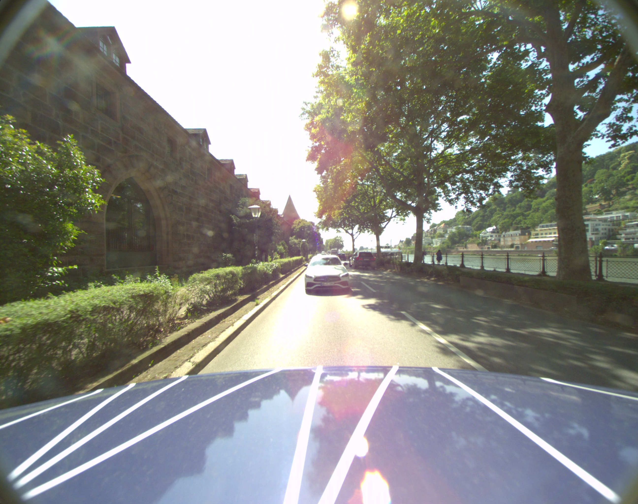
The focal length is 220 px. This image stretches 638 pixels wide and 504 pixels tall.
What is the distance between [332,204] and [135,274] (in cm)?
2428

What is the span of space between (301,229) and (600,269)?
178 feet

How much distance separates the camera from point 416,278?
45.0ft

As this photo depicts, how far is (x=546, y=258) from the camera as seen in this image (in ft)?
39.2

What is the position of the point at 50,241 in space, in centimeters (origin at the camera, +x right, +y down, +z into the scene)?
(-622, -30, 516)

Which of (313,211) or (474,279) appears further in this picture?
(313,211)

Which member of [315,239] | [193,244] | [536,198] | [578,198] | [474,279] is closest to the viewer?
[578,198]

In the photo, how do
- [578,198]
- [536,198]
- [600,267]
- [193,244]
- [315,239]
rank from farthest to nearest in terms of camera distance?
[315,239] → [536,198] → [193,244] → [600,267] → [578,198]

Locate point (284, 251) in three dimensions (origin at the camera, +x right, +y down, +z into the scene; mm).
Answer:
(-5980, -494, 37042)

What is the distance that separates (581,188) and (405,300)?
652cm

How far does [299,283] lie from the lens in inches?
496

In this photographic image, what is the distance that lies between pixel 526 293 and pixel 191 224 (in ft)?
53.7

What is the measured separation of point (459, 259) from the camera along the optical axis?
815 inches

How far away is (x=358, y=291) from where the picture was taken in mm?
9414

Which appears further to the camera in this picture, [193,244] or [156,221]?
[193,244]

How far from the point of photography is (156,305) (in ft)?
11.0

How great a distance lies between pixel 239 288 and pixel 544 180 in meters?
24.5

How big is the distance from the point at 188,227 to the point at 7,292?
33.3 feet

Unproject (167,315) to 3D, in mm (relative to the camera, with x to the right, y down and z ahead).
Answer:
(-2451, 982, 3591)

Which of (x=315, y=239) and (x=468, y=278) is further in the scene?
(x=315, y=239)

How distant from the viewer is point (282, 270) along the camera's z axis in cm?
1351

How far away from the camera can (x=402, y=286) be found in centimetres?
1073

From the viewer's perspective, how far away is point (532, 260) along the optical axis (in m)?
12.6
